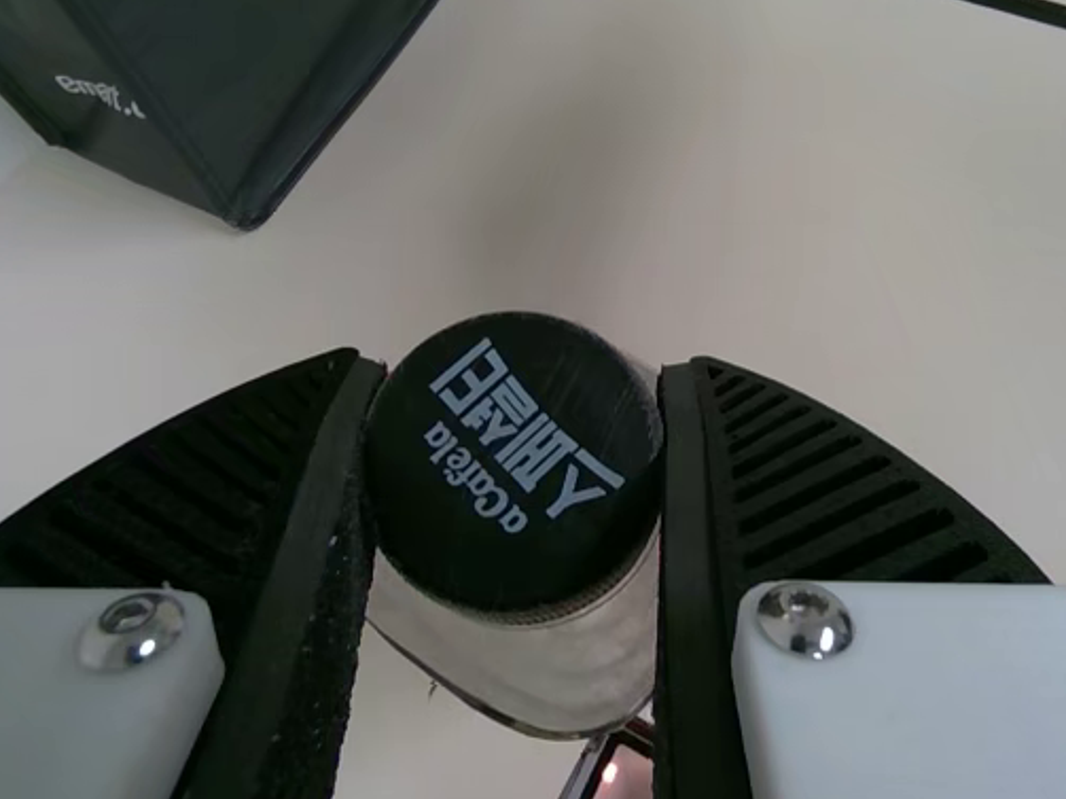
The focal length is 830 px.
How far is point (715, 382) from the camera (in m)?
0.116
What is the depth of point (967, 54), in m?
0.414
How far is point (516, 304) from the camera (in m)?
0.365
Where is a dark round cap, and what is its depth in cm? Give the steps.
Location: (511, 439)
Endpoints: (512, 312), (512, 613)
Span in pixels = 613 − 312 = 301 px
Physical span ≈ 3.9 cm
Depth = focal length × physical span / span in pixels = 830 × 3.9 / 301 = 10.8 cm
